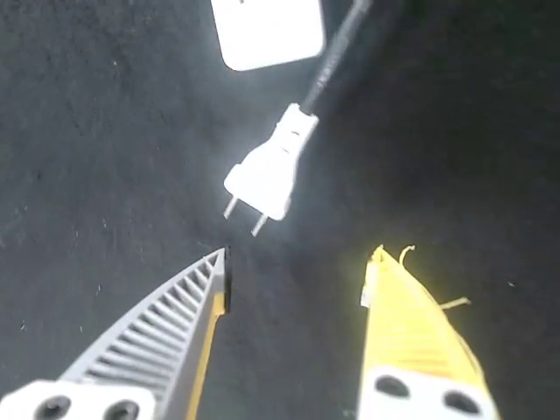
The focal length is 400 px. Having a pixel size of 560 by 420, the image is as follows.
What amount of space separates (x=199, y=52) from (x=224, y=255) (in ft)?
0.225

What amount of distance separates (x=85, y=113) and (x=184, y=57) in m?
0.046

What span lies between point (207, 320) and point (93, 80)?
9.9 centimetres

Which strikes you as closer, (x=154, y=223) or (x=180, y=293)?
(x=180, y=293)

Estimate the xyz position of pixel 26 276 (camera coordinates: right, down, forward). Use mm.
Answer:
(-112, 33, 184)

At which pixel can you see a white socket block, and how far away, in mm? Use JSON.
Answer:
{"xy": [267, 31], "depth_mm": 126}

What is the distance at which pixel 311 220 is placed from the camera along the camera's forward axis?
0.145 m

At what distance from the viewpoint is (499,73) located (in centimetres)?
11.8

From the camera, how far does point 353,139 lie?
5.12 inches

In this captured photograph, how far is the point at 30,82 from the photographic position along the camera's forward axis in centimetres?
15.2

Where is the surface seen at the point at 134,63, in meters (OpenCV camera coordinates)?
(-0.047, -0.049, 0.140)

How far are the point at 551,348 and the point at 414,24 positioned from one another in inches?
4.73

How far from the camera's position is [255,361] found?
0.174 metres

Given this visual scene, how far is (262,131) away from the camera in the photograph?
0.137 meters

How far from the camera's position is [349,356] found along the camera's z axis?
0.534 feet

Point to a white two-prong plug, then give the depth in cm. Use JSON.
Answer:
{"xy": [267, 176], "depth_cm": 12.8}

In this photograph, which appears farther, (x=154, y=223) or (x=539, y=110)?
(x=154, y=223)

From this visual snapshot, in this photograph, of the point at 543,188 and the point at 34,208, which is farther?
the point at 34,208

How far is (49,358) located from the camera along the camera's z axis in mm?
201
